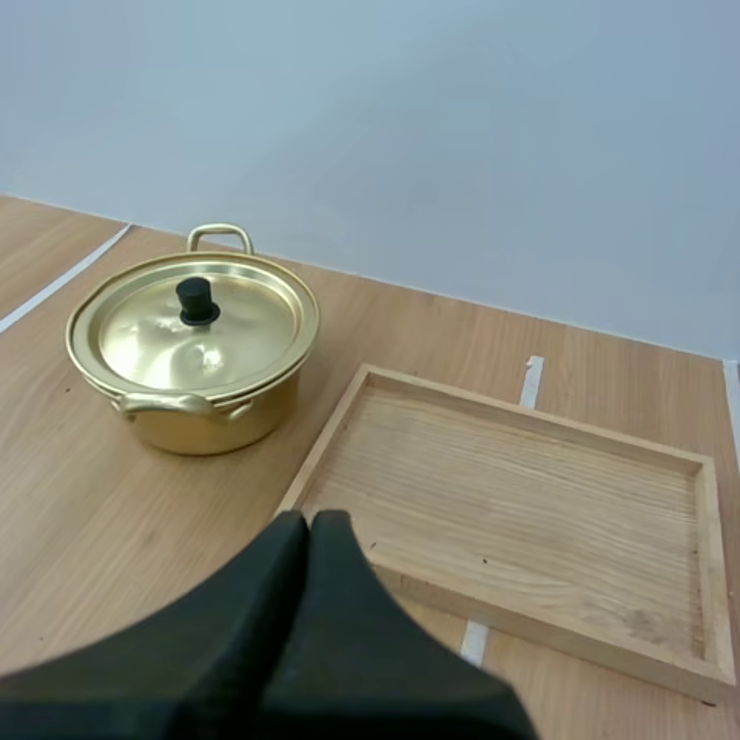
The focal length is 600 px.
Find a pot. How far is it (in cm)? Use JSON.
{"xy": [196, 339], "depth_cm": 37.7}
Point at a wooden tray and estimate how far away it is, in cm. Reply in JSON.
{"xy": [552, 531], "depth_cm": 36.7}
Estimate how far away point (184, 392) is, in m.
0.33
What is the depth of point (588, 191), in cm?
46.9
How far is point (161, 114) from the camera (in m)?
0.56
